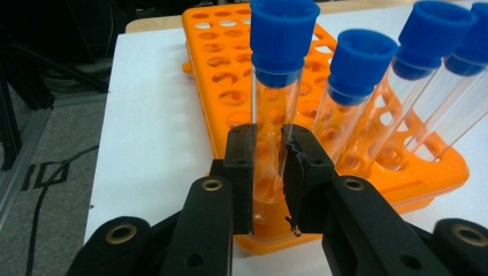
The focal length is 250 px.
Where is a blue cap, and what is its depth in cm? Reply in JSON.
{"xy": [283, 18], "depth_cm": 5.3}
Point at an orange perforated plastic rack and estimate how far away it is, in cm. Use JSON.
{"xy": [215, 25], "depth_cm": 23.5}
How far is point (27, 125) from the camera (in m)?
1.078
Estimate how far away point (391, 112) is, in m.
0.094
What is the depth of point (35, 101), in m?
1.121
